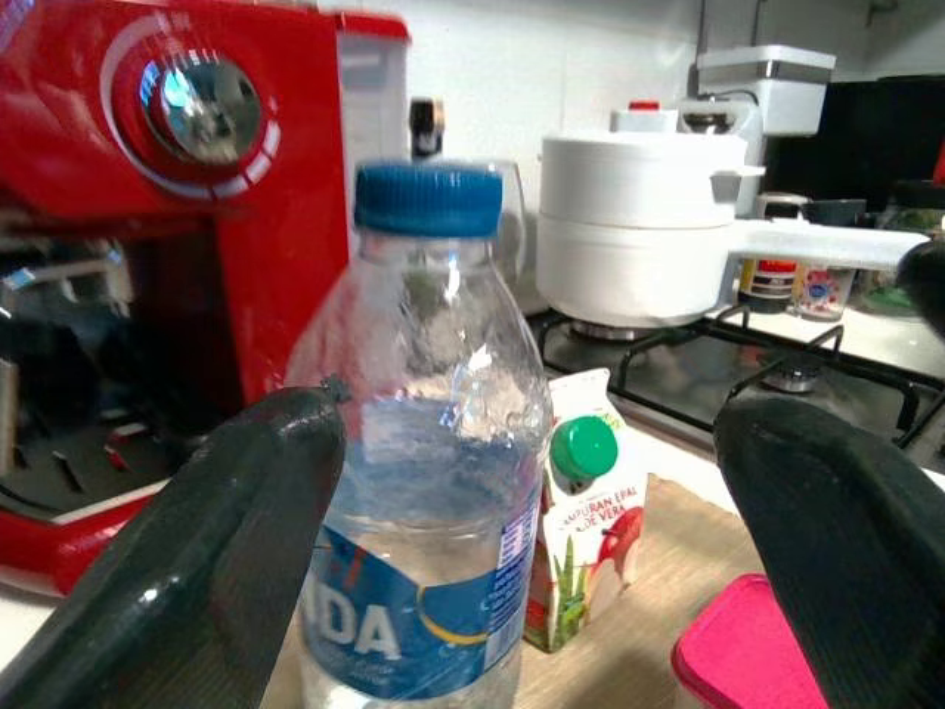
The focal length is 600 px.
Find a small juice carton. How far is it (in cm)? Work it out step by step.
Pixel: (583, 525)
Endpoints: (578, 632), (605, 369)
Span in the image = √((605 - 578)² + (632 - 369)²) = 264 px
Real span ≈ 12.1 cm
Distance = focal length × real span / span in the image = 600 × 12.1 / 264 = 27.5 cm
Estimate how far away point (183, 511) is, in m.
0.062
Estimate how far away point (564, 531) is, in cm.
25.9
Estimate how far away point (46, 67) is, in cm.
21.9
